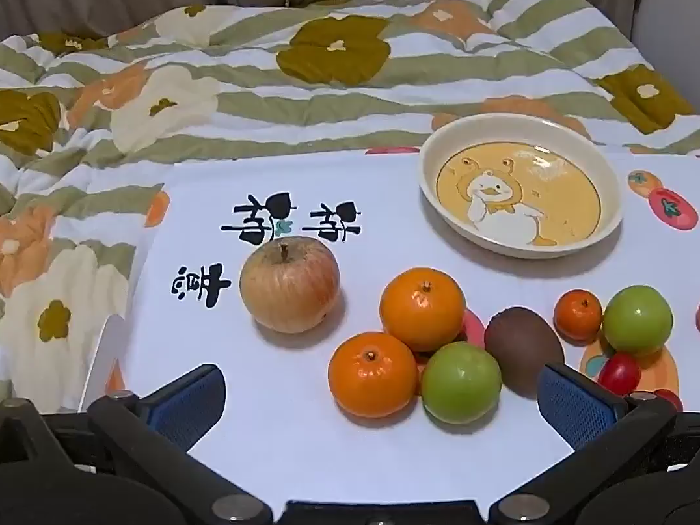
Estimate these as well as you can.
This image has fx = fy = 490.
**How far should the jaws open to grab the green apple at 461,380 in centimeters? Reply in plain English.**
I'd estimate 5.1 cm.

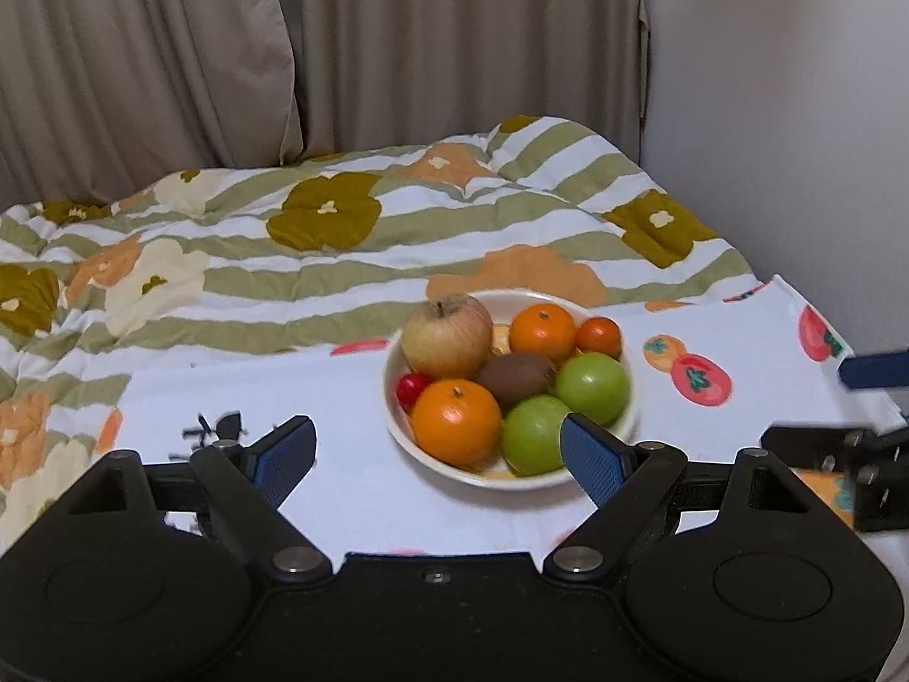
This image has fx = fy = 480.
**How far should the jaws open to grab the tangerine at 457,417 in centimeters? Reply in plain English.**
I'd estimate 6.1 cm.

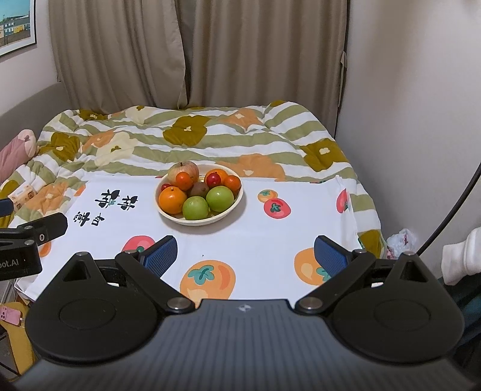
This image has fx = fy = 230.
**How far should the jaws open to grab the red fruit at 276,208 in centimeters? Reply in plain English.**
I'd estimate 5.9 cm.

